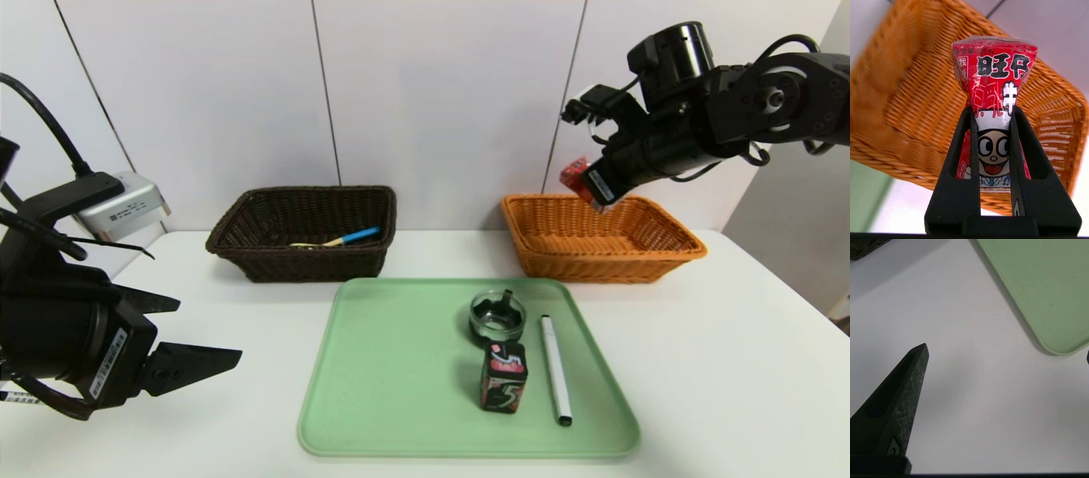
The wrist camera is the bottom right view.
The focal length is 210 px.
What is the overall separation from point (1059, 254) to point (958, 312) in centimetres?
16.0

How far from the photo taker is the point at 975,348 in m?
0.29

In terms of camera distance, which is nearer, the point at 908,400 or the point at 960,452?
the point at 908,400

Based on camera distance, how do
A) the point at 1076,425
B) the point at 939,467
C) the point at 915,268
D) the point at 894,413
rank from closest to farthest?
the point at 894,413
the point at 1076,425
the point at 939,467
the point at 915,268

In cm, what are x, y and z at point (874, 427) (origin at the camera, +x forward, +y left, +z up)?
(7.5, 3.2, -2.3)

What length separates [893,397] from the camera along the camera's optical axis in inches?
3.41

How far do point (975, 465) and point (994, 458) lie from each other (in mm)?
27

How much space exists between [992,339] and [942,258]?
13.7 centimetres

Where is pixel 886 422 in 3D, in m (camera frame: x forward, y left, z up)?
(0.077, 0.028, -0.022)

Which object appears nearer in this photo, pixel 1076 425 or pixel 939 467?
pixel 1076 425

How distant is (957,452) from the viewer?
28.7 cm

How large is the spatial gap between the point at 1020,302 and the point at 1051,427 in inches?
6.74

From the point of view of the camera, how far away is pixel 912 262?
0.31 m

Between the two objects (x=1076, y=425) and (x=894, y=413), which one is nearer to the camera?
(x=894, y=413)

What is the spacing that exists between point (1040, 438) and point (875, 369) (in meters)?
0.24

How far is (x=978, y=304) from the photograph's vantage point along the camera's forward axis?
0.973ft

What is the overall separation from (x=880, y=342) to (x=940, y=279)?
0.402ft

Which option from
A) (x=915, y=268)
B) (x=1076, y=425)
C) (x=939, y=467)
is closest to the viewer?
(x=1076, y=425)

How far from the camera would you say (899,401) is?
8.6 cm

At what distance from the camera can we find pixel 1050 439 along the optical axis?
0.27 metres

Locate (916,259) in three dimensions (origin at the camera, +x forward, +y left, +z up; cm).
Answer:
(31.4, 7.5, 14.2)

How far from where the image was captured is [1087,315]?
0.27 m

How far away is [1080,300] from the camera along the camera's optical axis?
274 millimetres
